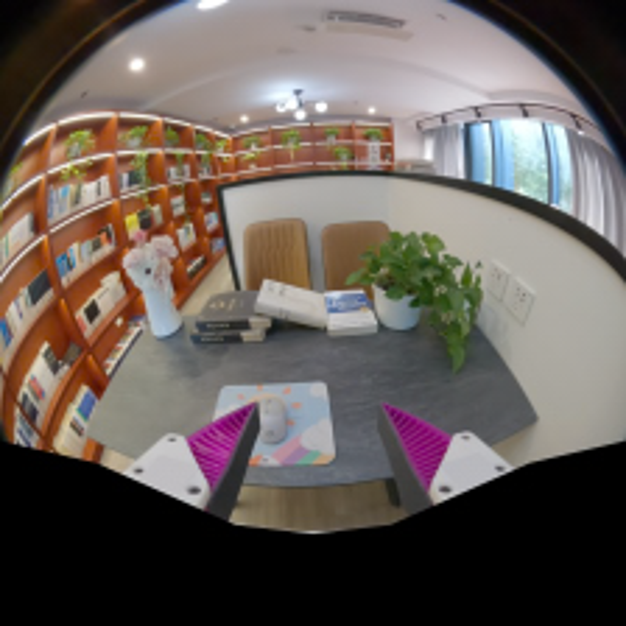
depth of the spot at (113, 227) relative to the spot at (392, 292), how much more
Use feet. 2.8 ft
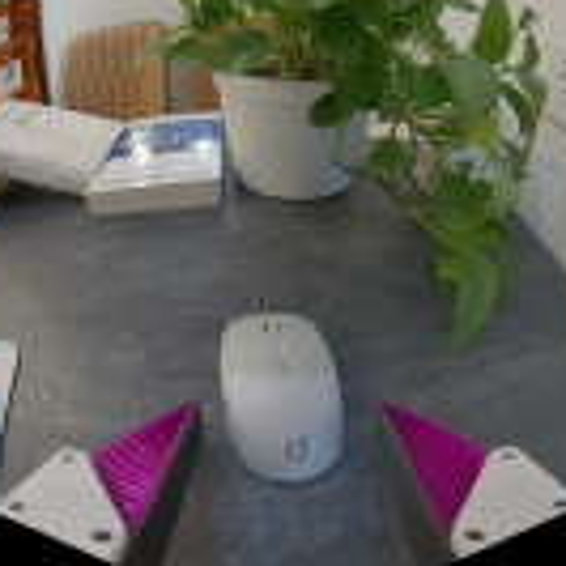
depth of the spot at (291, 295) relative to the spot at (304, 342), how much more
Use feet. 0.2 ft
